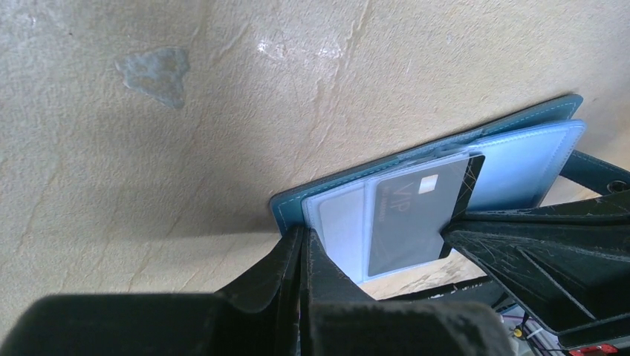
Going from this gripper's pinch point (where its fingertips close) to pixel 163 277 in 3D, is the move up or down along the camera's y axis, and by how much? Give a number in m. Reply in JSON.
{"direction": "down", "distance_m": 0.019}

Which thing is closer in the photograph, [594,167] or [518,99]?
[518,99]

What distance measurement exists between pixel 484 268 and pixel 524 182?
53mm

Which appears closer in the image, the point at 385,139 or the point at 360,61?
the point at 360,61

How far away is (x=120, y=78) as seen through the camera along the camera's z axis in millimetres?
79

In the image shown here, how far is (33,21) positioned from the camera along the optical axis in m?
0.065

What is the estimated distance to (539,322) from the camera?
17.1cm

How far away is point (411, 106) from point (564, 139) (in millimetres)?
97

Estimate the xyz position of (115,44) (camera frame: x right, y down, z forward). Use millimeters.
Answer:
(-47, -32, 73)

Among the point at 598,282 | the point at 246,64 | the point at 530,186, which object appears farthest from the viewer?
the point at 530,186

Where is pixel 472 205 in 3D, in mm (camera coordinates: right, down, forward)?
(85, 14, 178)

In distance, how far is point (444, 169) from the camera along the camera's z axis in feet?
0.491

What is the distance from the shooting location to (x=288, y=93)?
0.099m

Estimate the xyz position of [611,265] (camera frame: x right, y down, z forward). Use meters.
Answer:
(0.137, 0.040, 0.148)

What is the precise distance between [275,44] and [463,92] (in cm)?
8.1

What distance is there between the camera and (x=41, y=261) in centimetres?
11.0

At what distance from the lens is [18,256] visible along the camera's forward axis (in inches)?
4.16

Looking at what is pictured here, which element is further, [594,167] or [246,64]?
[594,167]

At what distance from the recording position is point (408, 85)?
0.115m

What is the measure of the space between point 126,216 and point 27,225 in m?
0.027

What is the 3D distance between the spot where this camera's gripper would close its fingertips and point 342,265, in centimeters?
4.6

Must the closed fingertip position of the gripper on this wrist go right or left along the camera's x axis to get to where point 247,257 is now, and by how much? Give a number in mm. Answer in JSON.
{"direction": "left", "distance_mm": 28}

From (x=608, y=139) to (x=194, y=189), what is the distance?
260 millimetres

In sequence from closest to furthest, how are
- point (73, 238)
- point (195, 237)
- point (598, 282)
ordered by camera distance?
point (73, 238)
point (195, 237)
point (598, 282)

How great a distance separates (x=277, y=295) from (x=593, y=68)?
0.176 metres

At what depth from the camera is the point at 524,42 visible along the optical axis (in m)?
0.120

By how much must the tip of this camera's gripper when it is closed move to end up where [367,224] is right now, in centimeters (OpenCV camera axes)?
(3.2, -0.2, 1.3)
